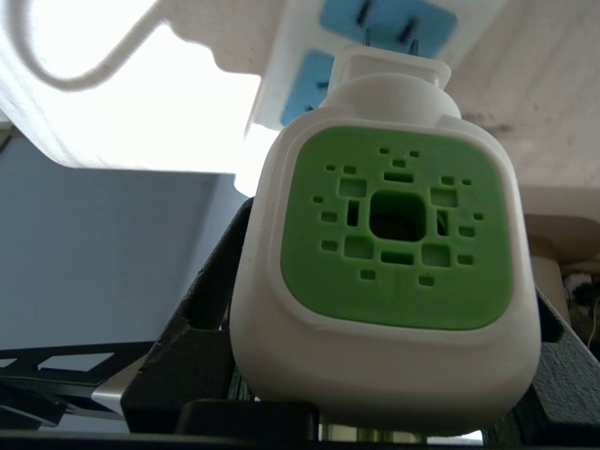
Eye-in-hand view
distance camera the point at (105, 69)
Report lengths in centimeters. 18.0
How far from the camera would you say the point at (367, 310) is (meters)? 0.067
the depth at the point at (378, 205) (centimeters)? 7.7
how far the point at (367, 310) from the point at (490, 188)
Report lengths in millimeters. 35
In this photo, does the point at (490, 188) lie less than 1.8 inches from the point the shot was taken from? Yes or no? No.
